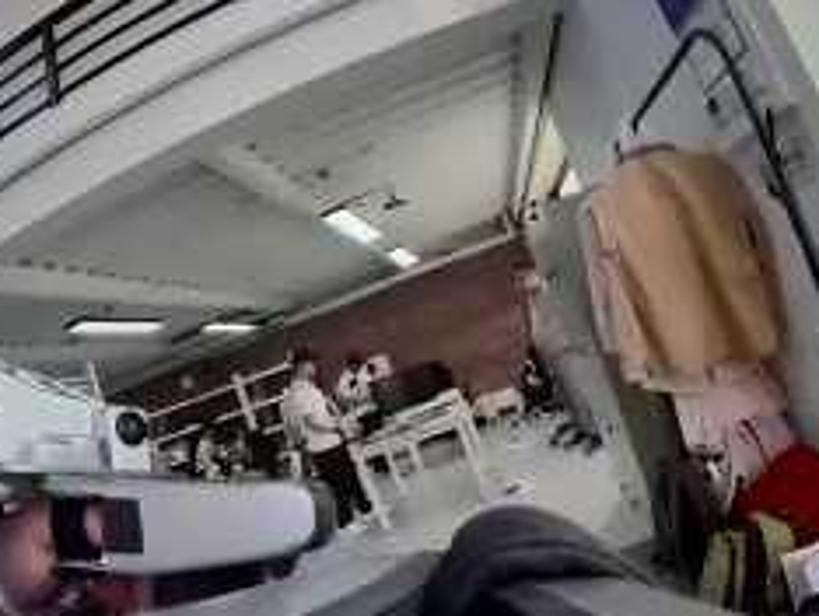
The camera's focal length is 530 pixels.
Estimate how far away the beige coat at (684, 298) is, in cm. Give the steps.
Real size ≈ 73.5 cm
Opposite edges: (652, 153), (702, 378)
Apparent size = sqrt((702 - 652)^2 + (378 - 153)^2) = 230 px
Depth = focal length * real size / apparent size = 530 * 73.5 / 230 = 169.4 cm
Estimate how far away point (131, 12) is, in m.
2.518
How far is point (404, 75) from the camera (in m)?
2.990
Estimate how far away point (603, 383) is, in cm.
270.7
